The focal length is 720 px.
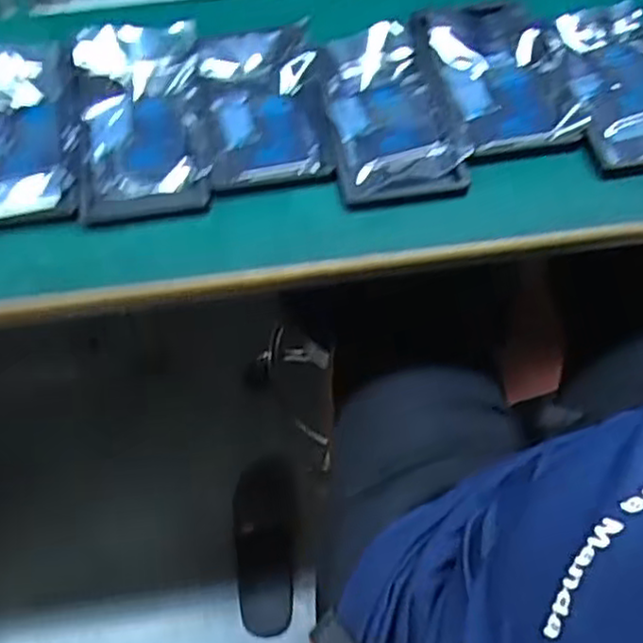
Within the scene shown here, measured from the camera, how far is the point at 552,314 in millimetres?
861

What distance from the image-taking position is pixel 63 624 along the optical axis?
104.9 cm

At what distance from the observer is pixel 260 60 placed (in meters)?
0.578

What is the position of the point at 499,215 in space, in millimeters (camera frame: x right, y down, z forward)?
(128, -76, 525)

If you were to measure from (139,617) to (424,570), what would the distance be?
0.728 meters

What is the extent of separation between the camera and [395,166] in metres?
0.532

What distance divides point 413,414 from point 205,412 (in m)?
0.676

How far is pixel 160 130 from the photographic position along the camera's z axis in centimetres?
54.2

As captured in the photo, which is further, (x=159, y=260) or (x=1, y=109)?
(x=1, y=109)

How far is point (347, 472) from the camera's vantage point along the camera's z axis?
57.2cm

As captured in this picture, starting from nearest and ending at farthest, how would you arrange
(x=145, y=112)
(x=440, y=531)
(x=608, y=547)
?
(x=608, y=547) → (x=440, y=531) → (x=145, y=112)

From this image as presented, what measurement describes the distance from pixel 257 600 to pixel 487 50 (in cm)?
81.6

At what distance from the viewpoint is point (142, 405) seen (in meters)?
1.183

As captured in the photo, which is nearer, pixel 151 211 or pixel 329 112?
pixel 151 211

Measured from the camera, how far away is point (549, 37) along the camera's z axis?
0.592 m

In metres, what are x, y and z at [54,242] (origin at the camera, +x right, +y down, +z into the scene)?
(-0.189, -0.056, 0.500)

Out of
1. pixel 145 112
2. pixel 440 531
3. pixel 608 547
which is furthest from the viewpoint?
pixel 145 112

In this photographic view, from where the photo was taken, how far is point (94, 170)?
20.88 inches

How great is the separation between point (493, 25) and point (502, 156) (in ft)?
0.449

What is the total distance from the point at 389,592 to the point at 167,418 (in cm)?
78.6

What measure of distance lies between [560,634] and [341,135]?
39.7cm

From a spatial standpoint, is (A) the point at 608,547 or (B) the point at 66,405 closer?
(A) the point at 608,547

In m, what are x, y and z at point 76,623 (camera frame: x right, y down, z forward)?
(-0.356, 0.437, 1.052)
